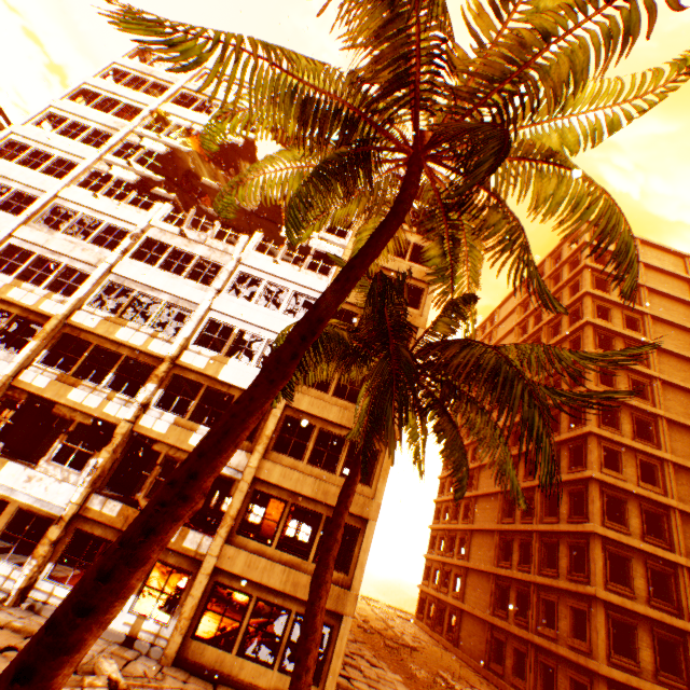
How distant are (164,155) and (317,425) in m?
19.5

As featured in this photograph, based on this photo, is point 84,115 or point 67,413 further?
point 84,115

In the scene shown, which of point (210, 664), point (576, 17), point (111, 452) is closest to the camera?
point (576, 17)

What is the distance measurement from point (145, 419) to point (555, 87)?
1499 cm

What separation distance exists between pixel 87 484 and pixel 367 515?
32.6ft

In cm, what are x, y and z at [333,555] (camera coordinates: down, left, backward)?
(264, 14, -432)

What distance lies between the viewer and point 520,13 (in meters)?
4.53

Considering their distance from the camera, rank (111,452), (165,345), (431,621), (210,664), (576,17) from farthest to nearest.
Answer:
(431,621), (165,345), (111,452), (210,664), (576,17)

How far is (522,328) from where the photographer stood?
3738 centimetres

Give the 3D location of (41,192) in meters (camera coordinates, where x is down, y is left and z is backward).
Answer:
(-7.82, 15.56, -17.69)

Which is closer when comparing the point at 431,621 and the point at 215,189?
the point at 215,189

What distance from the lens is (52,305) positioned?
14867mm

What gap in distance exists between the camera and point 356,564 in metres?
12.3

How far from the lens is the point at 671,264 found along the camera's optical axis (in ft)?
104

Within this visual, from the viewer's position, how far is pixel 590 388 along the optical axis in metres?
23.6

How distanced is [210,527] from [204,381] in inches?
416

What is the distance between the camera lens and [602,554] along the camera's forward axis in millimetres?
19172

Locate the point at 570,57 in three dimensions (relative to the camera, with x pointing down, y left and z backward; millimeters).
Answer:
(-3154, -2479, -3787)

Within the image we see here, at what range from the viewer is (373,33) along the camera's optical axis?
12.4 feet

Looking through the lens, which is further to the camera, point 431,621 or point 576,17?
point 431,621

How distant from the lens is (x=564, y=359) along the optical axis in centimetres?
432

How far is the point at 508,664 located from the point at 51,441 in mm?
29954

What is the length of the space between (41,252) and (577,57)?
68.2 ft
